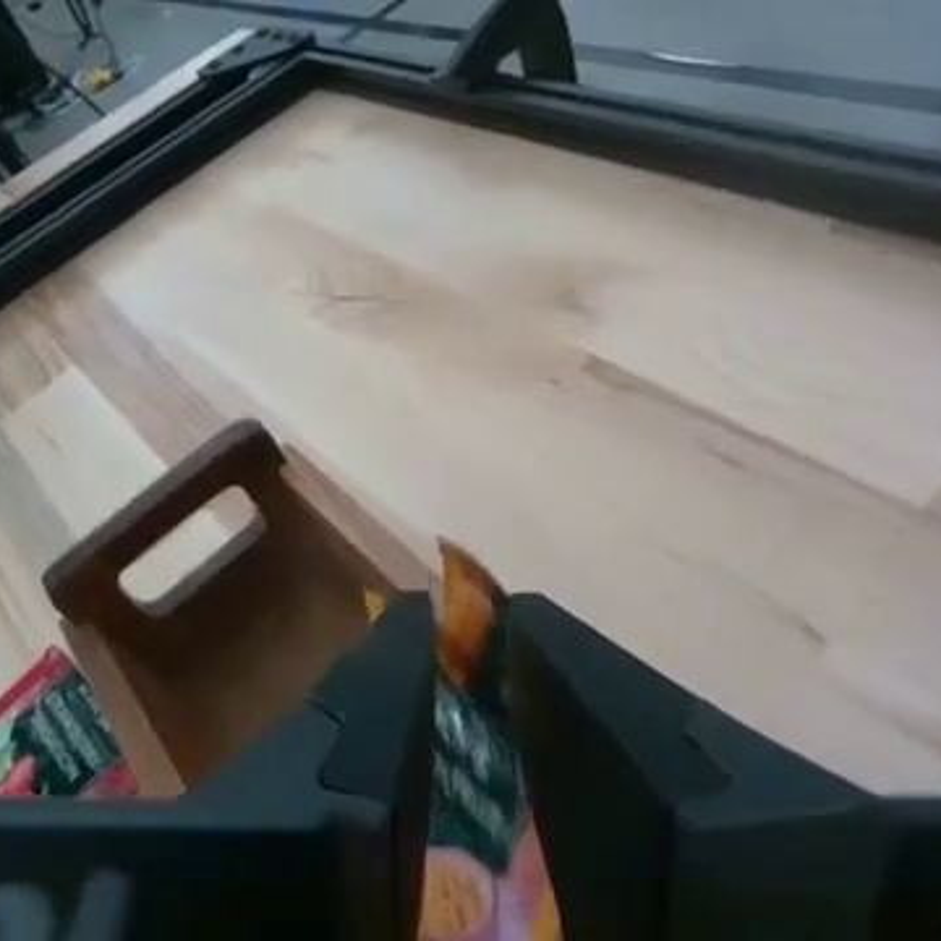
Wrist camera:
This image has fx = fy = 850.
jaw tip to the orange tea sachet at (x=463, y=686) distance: 0.045 m
